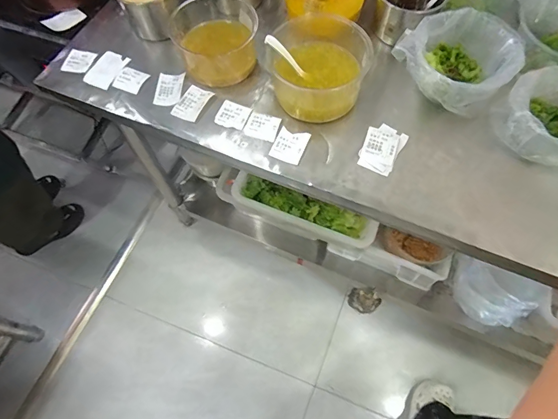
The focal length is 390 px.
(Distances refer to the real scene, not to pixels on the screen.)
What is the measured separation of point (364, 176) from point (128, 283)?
3.530 feet

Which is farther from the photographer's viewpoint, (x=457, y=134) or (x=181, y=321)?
(x=181, y=321)

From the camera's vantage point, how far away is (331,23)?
68.2 centimetres

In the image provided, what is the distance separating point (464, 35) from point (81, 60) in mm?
742

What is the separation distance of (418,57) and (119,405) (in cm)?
132.1

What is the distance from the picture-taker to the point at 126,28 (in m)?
0.822

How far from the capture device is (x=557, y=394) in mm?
320

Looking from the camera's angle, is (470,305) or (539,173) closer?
(539,173)

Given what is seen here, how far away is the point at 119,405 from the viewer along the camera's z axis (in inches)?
50.64

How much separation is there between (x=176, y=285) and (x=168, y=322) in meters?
0.126

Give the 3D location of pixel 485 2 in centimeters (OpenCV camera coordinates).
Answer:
(41.5, -41.5, 75.7)

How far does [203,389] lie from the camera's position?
128.7 centimetres

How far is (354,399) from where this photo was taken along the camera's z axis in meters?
1.207

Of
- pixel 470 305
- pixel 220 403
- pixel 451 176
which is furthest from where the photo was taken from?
pixel 220 403

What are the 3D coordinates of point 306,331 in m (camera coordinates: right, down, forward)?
(0.093, 0.402, 1.301)

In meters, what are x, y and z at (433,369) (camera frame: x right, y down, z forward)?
(0.489, 0.504, 1.227)

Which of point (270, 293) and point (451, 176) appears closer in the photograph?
point (451, 176)

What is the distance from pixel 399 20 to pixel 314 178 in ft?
1.189

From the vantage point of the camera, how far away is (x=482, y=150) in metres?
0.694

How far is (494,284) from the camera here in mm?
961

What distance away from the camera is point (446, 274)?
3.481 ft

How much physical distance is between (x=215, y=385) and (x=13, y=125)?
1.370 m

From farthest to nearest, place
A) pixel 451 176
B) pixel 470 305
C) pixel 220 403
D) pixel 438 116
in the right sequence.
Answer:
pixel 220 403, pixel 470 305, pixel 438 116, pixel 451 176
